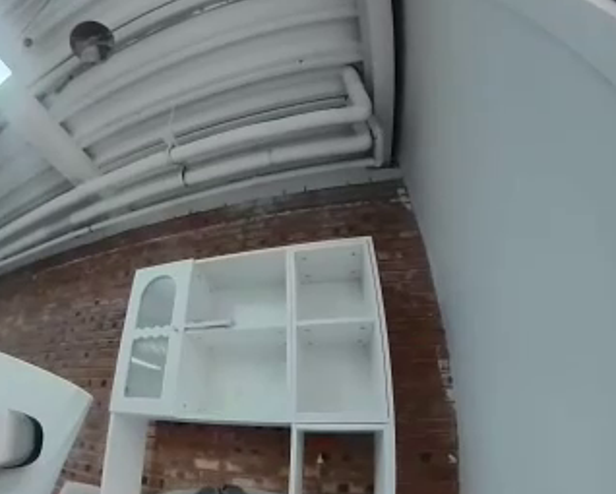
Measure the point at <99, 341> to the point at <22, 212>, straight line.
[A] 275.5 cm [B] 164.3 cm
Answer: [B] 164.3 cm
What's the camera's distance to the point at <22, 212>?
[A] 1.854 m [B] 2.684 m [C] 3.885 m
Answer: [A] 1.854 m
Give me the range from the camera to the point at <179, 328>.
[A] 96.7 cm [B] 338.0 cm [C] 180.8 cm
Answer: [A] 96.7 cm
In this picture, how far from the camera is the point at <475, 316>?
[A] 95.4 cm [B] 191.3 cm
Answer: [A] 95.4 cm
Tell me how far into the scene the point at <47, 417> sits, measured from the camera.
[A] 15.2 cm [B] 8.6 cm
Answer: [B] 8.6 cm
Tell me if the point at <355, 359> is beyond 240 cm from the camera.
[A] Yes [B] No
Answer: [B] No
